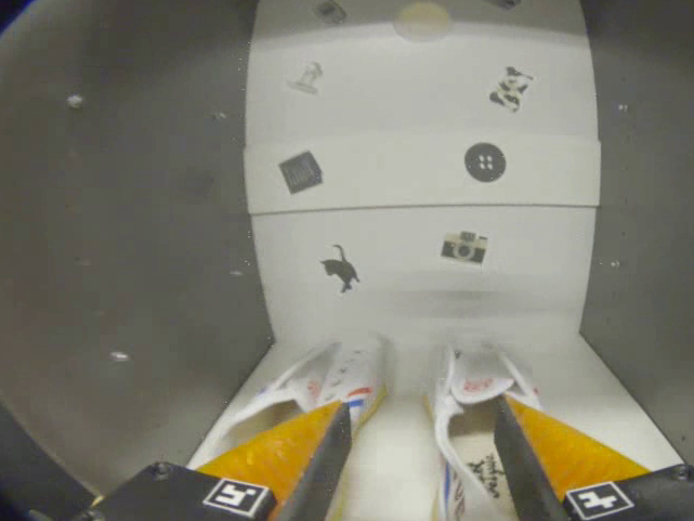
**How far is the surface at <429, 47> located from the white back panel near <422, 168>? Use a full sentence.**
The real-world distance between the surface at <429, 47> and the white back panel near <422, 168> is approximately 147 mm.

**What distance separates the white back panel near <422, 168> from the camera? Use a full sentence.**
The white back panel near <422, 168> lies at roughly 317 mm from the camera.

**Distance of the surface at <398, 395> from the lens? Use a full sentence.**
The range from the camera to the surface at <398, 395> is 281 mm.

